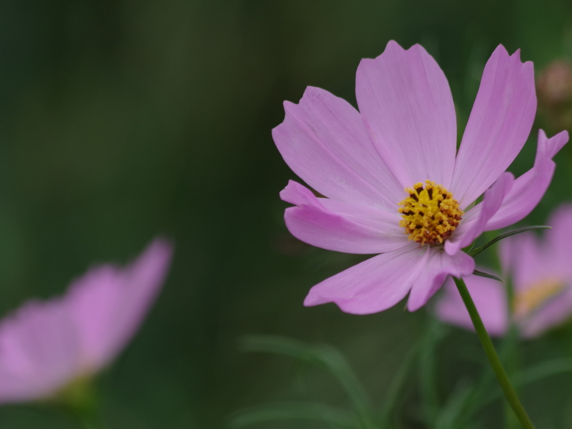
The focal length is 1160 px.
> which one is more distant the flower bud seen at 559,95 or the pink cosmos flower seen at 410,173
The flower bud
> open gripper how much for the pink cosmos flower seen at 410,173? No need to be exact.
0.07 metres
